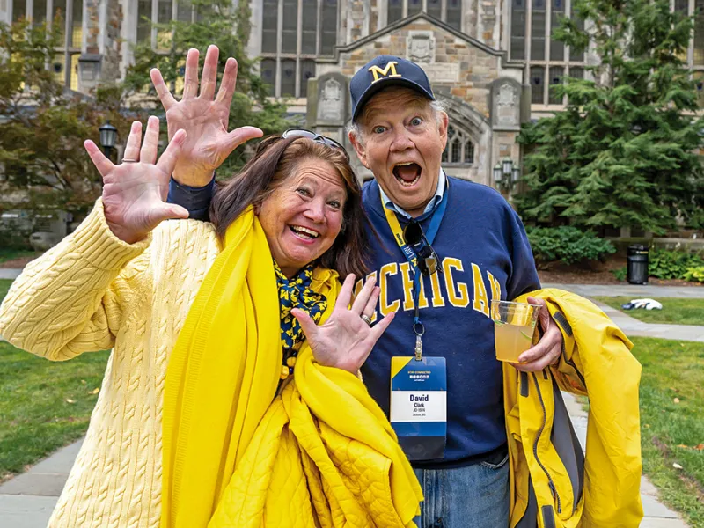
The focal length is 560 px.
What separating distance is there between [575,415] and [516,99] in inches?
671

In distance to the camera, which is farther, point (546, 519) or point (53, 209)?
point (53, 209)

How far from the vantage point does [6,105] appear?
60.3 feet

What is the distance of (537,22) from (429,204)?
2962 centimetres

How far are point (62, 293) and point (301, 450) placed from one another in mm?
690

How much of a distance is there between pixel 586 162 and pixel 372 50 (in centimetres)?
843

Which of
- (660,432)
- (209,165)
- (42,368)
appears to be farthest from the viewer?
(42,368)

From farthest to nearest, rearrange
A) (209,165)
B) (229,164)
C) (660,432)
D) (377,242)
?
(229,164) → (660,432) → (377,242) → (209,165)

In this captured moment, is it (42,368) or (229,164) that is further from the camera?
(229,164)

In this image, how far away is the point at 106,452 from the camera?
1.41 m

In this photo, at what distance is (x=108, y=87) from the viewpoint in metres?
19.4

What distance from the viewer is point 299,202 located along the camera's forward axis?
5.41 ft

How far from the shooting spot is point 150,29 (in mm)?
28219

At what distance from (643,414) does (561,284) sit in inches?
419

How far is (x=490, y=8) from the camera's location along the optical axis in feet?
83.8

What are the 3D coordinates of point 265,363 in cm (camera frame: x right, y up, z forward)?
(-22, -25, 141)

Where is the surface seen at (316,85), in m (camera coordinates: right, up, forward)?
(-1.28, 6.41, 20.05)

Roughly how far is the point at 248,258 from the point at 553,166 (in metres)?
18.6

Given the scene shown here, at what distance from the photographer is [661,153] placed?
1684 cm

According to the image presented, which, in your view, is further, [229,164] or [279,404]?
[229,164]

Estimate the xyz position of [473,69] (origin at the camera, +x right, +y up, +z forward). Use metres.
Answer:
(4.39, 6.99, 20.08)

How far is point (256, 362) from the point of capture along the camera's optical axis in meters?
1.40

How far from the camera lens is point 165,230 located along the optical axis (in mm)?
1543
